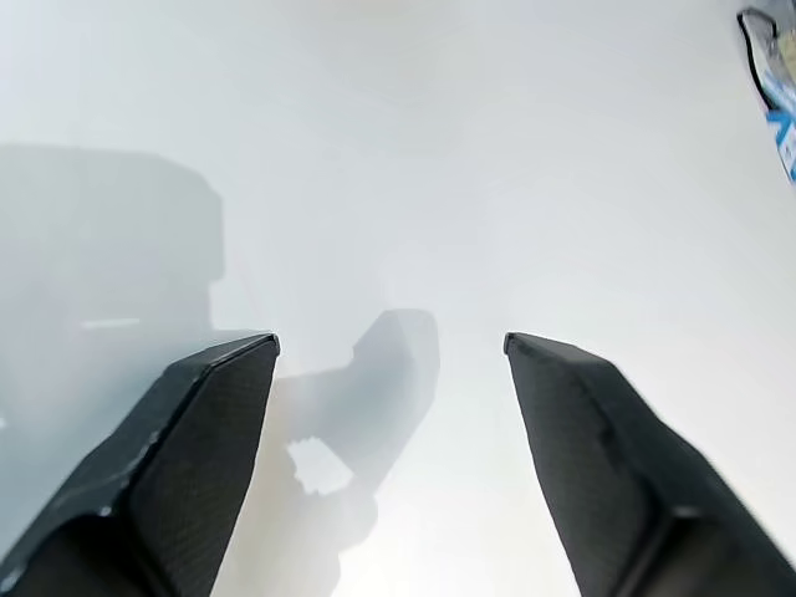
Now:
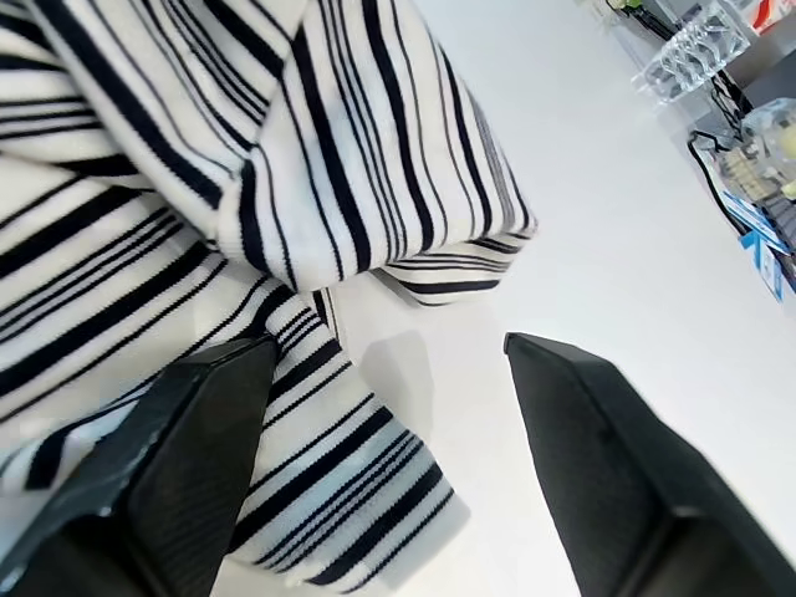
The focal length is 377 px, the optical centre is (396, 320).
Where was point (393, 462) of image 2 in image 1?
moved
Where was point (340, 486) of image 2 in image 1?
moved
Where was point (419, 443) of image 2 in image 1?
moved
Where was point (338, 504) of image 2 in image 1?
moved
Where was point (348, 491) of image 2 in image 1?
moved
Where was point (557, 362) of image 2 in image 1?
on the gripper
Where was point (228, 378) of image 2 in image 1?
on the gripper
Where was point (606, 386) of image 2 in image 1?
on the gripper
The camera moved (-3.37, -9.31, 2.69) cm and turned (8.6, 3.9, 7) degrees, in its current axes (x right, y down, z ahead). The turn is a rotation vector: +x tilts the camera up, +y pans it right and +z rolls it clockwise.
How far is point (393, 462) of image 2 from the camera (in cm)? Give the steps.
Match in image 1: it moved, so can't triangulate
Depth by eye ≈ 10.1 cm
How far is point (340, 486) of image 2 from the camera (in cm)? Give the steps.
Match in image 1: it moved, so can't triangulate
Depth by eye ≈ 9.3 cm
